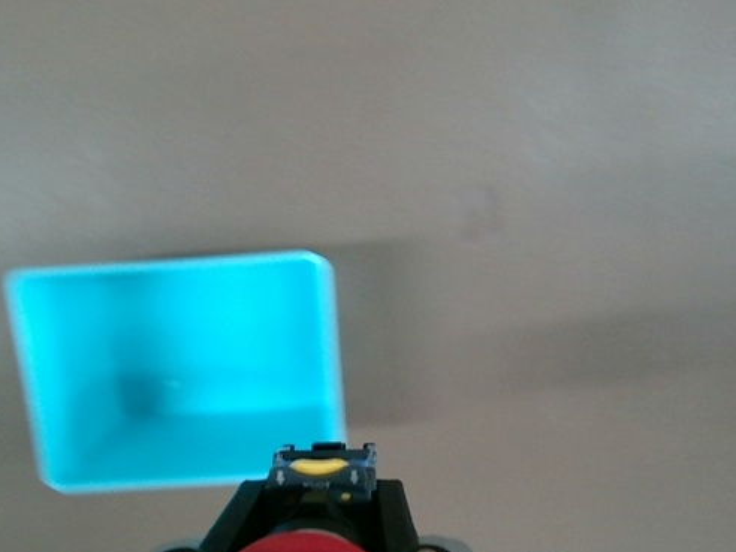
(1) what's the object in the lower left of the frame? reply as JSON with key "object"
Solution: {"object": "empty bright blue rectangular bin"}
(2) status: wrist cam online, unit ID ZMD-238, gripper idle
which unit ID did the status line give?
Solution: Unit ID ZMD-238
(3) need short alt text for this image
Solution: Blue open-top bin on a plain grey-brown surface, seen from above by a gripper camera.
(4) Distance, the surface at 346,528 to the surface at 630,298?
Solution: 26.2cm
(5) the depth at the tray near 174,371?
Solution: 33.3cm
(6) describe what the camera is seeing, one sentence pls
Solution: A bright blue rectangular bin sits on a plain greyish surface, with part of a black and red gripper showing at the bottom edge.
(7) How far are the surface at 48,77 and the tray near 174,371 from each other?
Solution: 17.4cm
